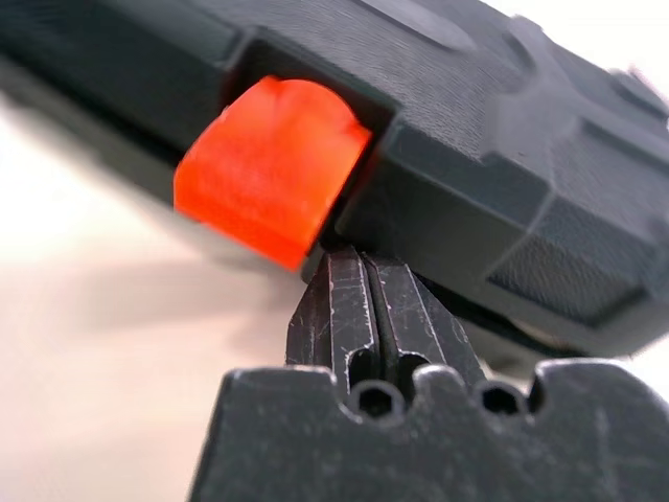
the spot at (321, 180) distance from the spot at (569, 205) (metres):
0.056
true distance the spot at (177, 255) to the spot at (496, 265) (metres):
0.087
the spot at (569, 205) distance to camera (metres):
0.089
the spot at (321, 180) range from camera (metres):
0.076
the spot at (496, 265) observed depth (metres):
0.093
